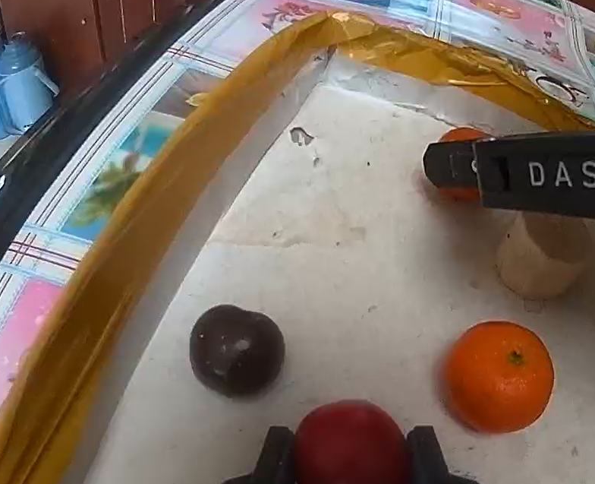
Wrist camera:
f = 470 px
how far behind the spot at (480, 411), depth-wise, is the spot at (58, 42)?
a: 113.1 cm
b: 75.0 cm

a: 113.1 cm

how far behind the spot at (294, 346), depth-wise, is the spot at (539, 2)?
a: 26.5 cm
b: 10.8 cm
c: 16.9 cm

a: 26.5 cm

Is the spot at (40, 224) nearer the camera than the spot at (198, 457), or is it the reverse?
a: the spot at (198, 457)
b: the spot at (40, 224)

a: the spot at (198, 457)

Let me check the distance from the spot at (517, 440) to the spot at (198, 457).
a: 6.6 cm
b: 10.2 cm

b: 10.2 cm

Compute the depth of the spot at (517, 440) in camera coordinates.
a: 26.7 cm
b: 54.7 cm
c: 13.0 cm

c: 13.0 cm

